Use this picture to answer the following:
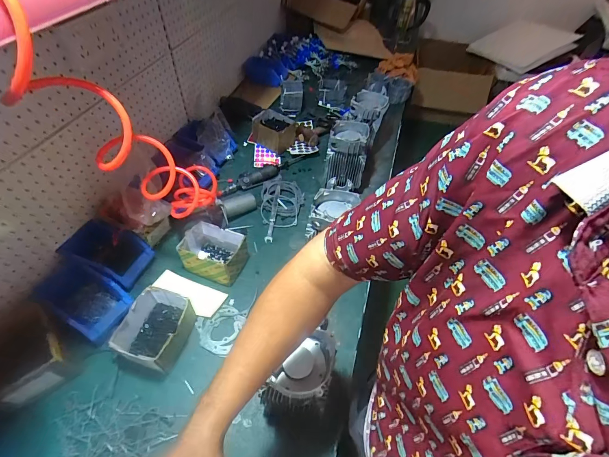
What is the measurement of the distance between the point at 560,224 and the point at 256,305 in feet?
1.007

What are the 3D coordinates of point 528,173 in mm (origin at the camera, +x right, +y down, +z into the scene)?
(137, -34, 194)

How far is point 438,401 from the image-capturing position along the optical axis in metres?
0.237

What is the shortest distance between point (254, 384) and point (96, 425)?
466 mm

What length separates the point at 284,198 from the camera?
1018mm

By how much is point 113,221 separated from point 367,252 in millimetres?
743

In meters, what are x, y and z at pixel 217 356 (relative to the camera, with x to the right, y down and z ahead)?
(-0.194, 0.287, 0.706)

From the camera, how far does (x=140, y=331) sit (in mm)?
713

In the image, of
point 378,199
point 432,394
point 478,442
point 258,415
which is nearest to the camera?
point 478,442

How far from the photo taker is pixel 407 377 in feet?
0.913

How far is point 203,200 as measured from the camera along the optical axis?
82.0 cm

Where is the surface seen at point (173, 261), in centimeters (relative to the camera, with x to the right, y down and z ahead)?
(-35.4, 8.9, 85.6)

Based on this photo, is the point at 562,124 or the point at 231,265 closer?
the point at 562,124

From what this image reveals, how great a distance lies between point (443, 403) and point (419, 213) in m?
0.146

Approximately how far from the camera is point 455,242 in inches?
9.26

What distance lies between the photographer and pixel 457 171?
230mm

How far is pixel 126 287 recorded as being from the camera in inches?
30.73

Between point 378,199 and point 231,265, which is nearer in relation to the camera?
point 378,199

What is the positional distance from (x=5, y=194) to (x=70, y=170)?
0.143 meters

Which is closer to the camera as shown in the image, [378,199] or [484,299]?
[484,299]

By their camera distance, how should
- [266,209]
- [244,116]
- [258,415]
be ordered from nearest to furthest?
1. [258,415]
2. [266,209]
3. [244,116]

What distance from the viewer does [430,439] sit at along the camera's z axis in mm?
271

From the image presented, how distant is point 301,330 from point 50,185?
66.8cm
